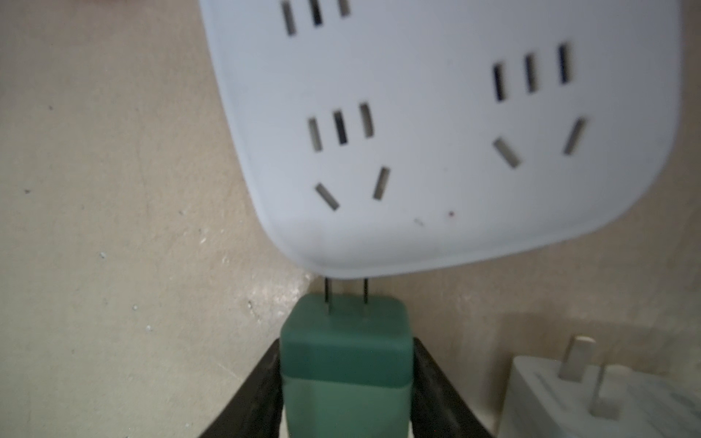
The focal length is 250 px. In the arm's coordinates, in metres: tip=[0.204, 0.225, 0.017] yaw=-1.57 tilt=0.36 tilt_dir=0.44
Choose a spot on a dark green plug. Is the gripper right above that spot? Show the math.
Dark green plug: at (345, 363)
Where the gripper would land: (343, 357)
Offset right in the image: about 0.004 m
Offset up in the image: about 0.012 m (measured in the arm's xy plane; from this camera angle, the point appears below the landing spot)
Image right, in the arm's axes = (cos(yaw), sin(yaw)) = (cos(-1.57), sin(-1.57)) = (0.001, -1.000)
Image up, in the arm's axes = (-sin(yaw), cos(yaw)) = (1.000, 0.001)
Move = offset right * image right + offset up * image up = 0.004 * (0.001, -1.000) + 0.012 * (1.000, 0.001) = (0.012, -0.004) m
New position = tip + move = (0.204, 0.225) + (0.012, -0.004) = (0.216, 0.221) m
Distance to move = sqrt(0.012^2 + (-0.004)^2) = 0.013 m
Lined up (within 0.02 m)? 0.013 < 0.02, so yes
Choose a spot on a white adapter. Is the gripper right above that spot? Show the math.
White adapter: at (569, 398)
Where the gripper would land: (343, 357)
Offset right in the image: about 0.072 m
Offset up in the image: about 0.000 m
Image right, in the arm's axes = (cos(yaw), sin(yaw)) = (cos(-1.57), sin(-1.57)) = (0.001, -1.000)
Image up, in the arm's axes = (-sin(yaw), cos(yaw)) = (1.000, 0.001)
Move = offset right * image right + offset up * image up = 0.072 * (0.001, -1.000) + 0.000 * (1.000, 0.001) = (0.000, -0.072) m
New position = tip + move = (0.204, 0.225) + (0.000, -0.072) = (0.204, 0.153) m
Distance to move = sqrt(0.000^2 + (-0.072)^2) = 0.072 m
Lined up (within 0.02 m)? 0.072 >= 0.02, so no
